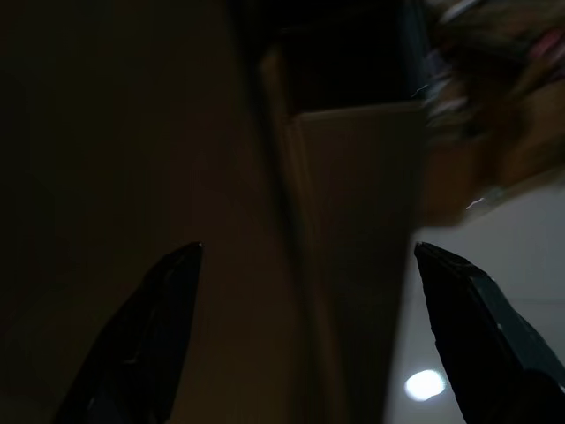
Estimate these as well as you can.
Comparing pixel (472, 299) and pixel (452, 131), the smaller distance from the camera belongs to pixel (472, 299).
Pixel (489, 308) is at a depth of 3 in.
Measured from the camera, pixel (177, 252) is 4 in away.
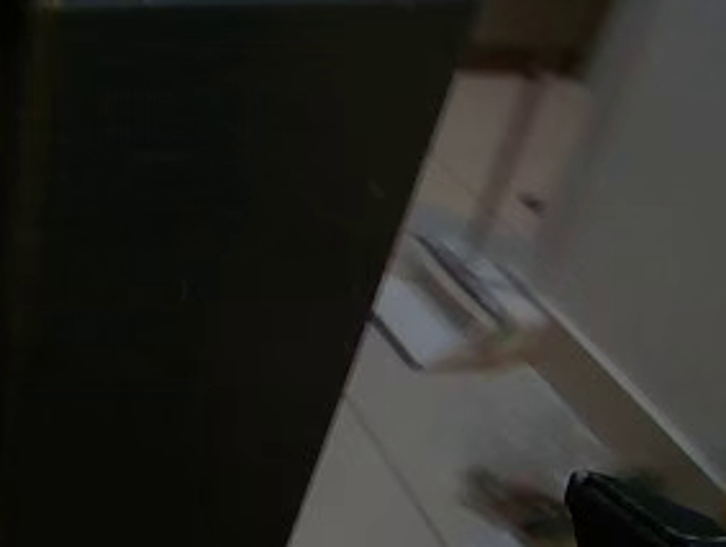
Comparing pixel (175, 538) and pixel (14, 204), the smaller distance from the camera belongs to pixel (14, 204).
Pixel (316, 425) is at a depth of 4 in.
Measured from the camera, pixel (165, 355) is 3 in away.
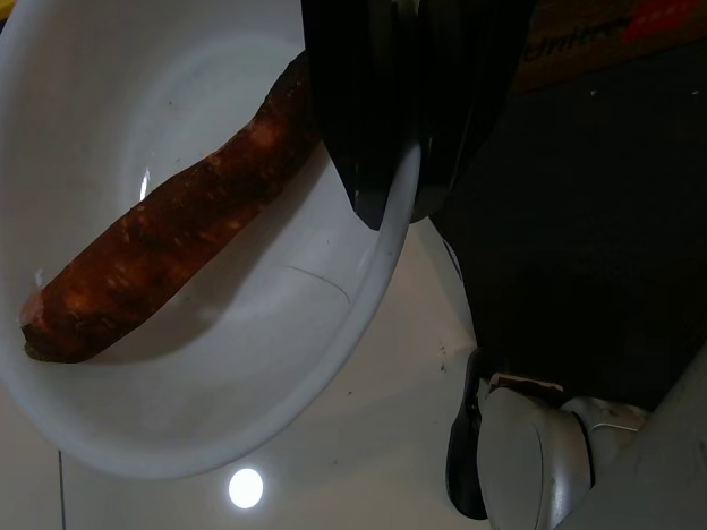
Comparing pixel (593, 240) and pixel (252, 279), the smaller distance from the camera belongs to pixel (252, 279).
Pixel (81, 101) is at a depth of 6 in.
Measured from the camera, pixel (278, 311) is 5 in away.
